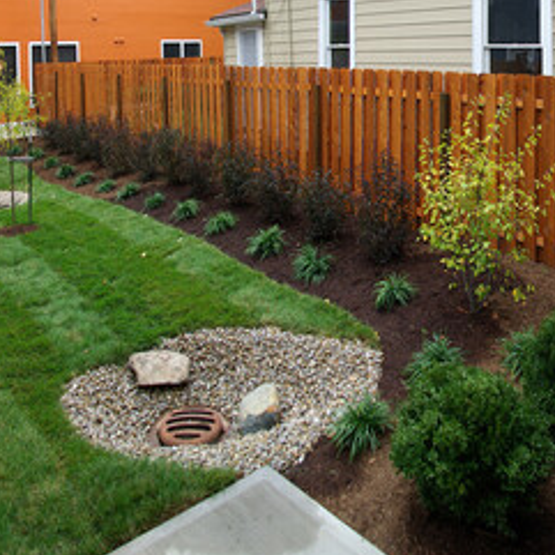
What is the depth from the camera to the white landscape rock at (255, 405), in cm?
447.5
